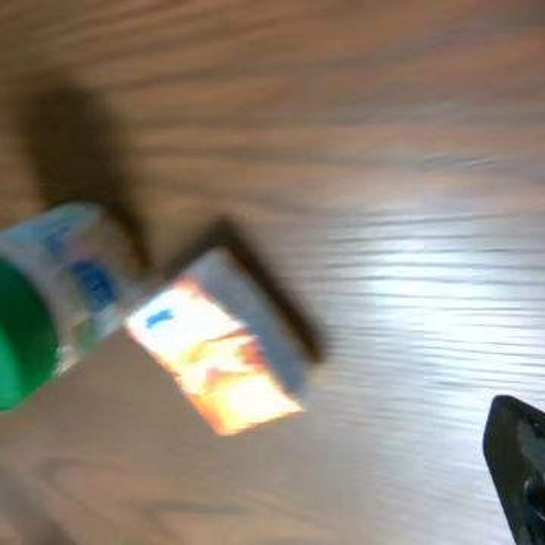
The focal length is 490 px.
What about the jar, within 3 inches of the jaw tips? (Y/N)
N.

